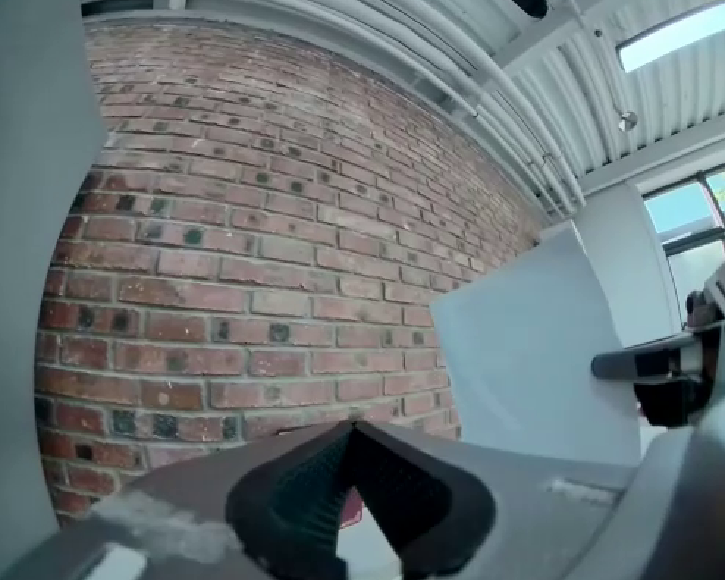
Measured from the camera, the closer of the surface at <427, 244> and the surface at <190, 149> is the surface at <190, 149>.
Measured from the camera, the closer of the surface at <147, 250> and the surface at <201, 213> is the surface at <147, 250>.
Measured from the camera, the closer of the surface at <241, 281> and the surface at <404, 247> is the surface at <241, 281>.
The real-world distance between the surface at <404, 247> and the surface at <247, 223> is approximately 0.42 meters.
The depth of the surface at <247, 223> is 0.42 meters.
distance from the surface at <427, 244> to the surface at <201, 213> is roughly 0.62 meters
A straight line from the surface at <147, 250> to the surface at <190, 149> would be 0.27 meters long.
